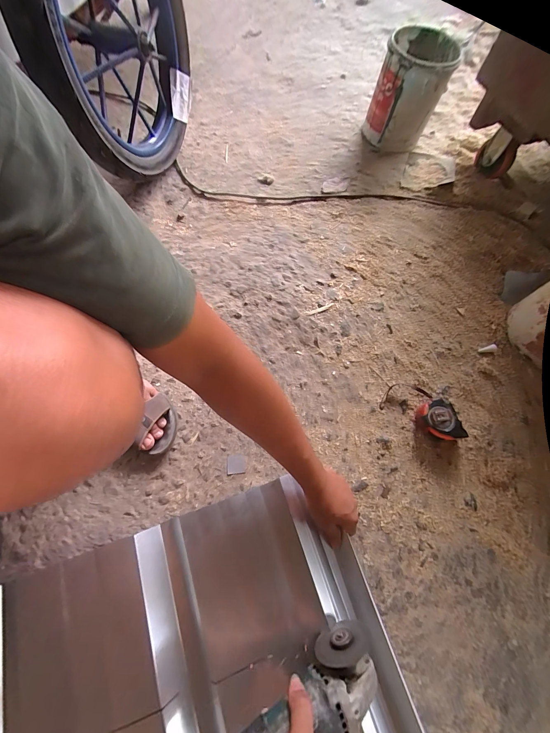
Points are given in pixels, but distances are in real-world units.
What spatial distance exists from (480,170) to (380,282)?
455mm

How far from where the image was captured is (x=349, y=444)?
0.533m

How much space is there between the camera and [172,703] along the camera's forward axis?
0.384m

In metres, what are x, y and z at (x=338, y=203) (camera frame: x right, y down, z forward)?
(0.168, -0.434, 0.734)

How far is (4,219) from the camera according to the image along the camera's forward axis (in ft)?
0.410

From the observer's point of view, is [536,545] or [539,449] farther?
[539,449]

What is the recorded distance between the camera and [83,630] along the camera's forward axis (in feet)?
1.338

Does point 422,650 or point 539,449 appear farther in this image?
point 539,449

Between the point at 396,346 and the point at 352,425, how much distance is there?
0.661 feet

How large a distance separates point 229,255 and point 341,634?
738mm

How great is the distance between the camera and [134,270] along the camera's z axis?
0.584 ft

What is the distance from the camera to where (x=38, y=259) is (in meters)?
0.139

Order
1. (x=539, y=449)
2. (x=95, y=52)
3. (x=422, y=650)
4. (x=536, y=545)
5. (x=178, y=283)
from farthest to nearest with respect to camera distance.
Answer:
(x=95, y=52) > (x=539, y=449) > (x=536, y=545) > (x=422, y=650) > (x=178, y=283)

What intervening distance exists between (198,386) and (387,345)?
1.476 ft

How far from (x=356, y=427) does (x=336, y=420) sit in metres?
0.040

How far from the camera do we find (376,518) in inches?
19.25

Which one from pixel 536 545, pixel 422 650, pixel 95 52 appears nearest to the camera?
pixel 422 650

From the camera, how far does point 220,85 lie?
0.965m

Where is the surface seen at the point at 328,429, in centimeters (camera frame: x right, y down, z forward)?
(10.6, 12.3, 54.3)

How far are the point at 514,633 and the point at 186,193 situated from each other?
1153 mm

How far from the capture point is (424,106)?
691 millimetres

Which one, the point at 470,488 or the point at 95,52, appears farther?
the point at 95,52

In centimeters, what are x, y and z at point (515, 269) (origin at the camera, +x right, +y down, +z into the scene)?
(55.8, -22.7, 64.2)
